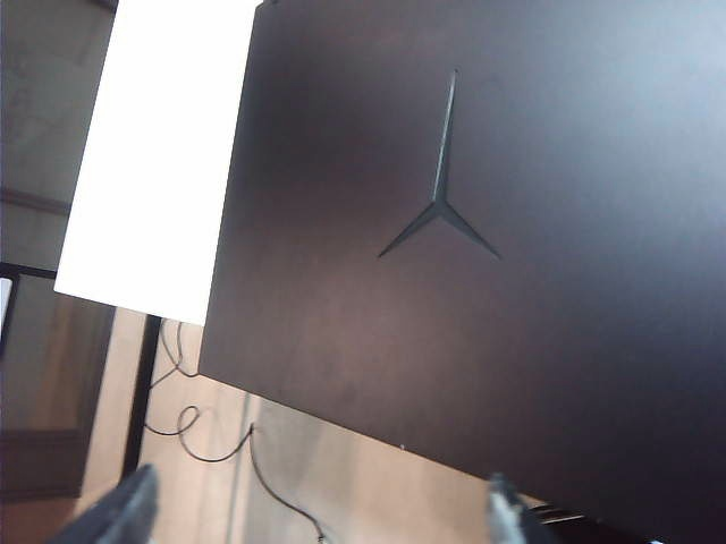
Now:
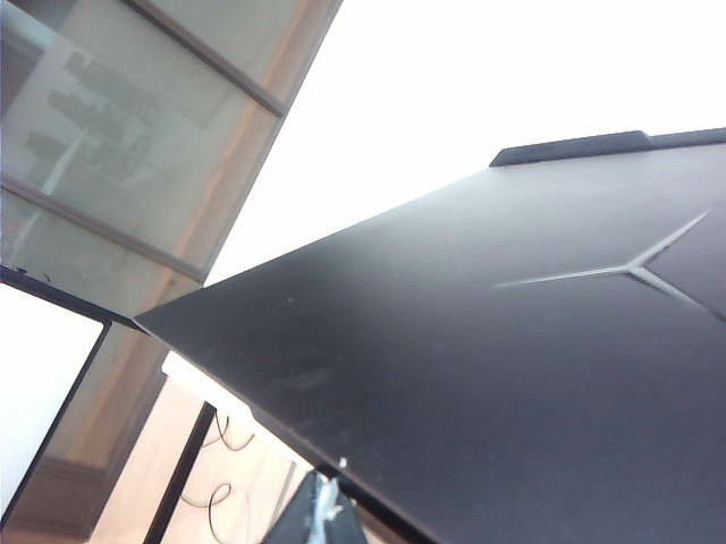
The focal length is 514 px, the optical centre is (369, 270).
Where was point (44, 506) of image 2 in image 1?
[26, 476]
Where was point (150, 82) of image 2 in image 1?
hidden
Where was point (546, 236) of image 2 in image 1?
out of view
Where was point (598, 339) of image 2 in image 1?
out of view
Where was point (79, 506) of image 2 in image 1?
[62, 468]
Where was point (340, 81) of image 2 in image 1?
out of view
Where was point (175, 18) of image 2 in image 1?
out of view
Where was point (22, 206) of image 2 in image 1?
out of view
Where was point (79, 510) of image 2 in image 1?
[63, 472]
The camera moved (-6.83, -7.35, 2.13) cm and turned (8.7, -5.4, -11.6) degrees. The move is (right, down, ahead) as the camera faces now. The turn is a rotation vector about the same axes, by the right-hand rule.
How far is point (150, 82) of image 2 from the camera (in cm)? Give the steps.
Same point in image 1: hidden, so can't triangulate
Depth by eye ≈ 207.8 cm
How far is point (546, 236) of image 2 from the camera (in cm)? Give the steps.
Same point in image 1: out of view, so can't triangulate
Depth by eye ≈ 19.8 cm
